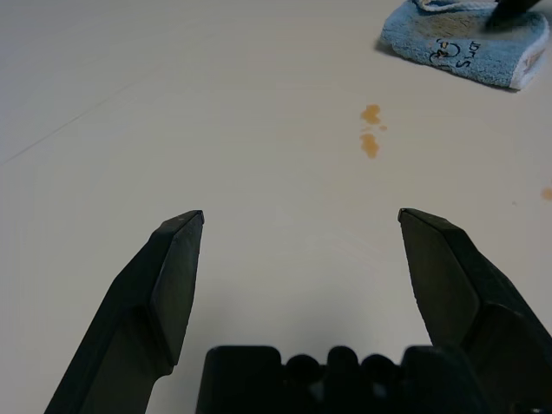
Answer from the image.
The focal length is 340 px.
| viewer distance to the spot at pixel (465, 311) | 0.082 meters |
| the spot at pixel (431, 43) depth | 0.372 meters |
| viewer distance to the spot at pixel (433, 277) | 0.100 meters |
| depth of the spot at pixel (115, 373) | 0.071 meters |
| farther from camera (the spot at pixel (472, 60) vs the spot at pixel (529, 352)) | the spot at pixel (472, 60) |
